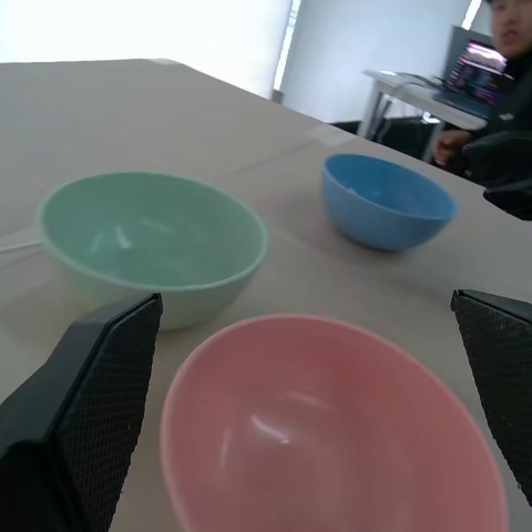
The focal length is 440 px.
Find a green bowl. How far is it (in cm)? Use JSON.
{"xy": [152, 238], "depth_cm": 31.8}
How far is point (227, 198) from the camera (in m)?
0.304
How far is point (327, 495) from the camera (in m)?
0.204
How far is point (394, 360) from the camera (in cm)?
21.5
